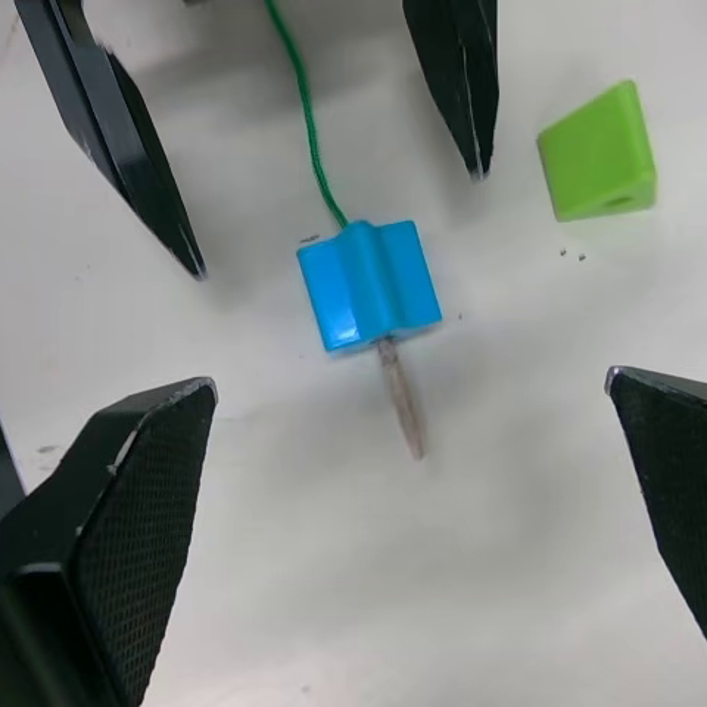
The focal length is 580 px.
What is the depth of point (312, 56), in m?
0.182
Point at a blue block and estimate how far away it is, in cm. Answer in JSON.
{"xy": [368, 283], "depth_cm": 15.2}
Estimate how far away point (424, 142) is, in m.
0.180
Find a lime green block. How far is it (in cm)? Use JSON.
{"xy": [598, 162], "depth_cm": 16.4}
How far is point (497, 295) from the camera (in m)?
0.173
